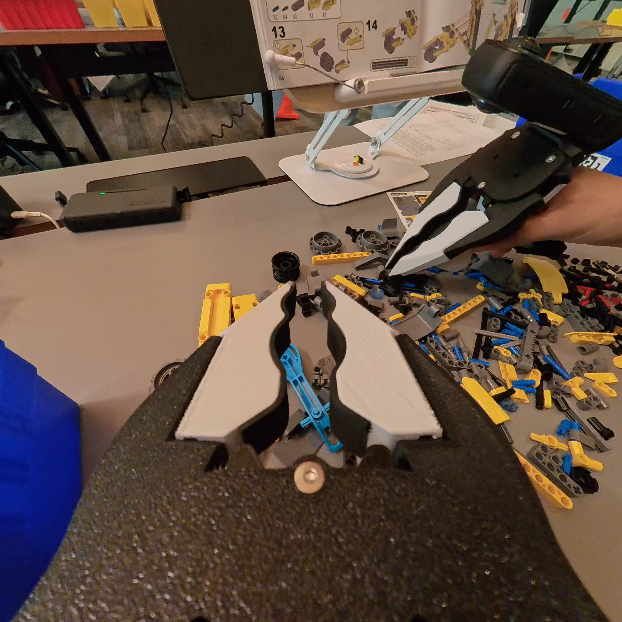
| the black wheel at pixel (285, 266) depth (millimeters) | 285 |
| greater camera distance (the grey table at pixel (134, 286), the spot at (618, 206)) | grey table at pixel (134, 286) |
| line length the open instruction booklet at pixel (353, 33) to the black wheel at pixel (285, 266) (millimeters) | 228 |
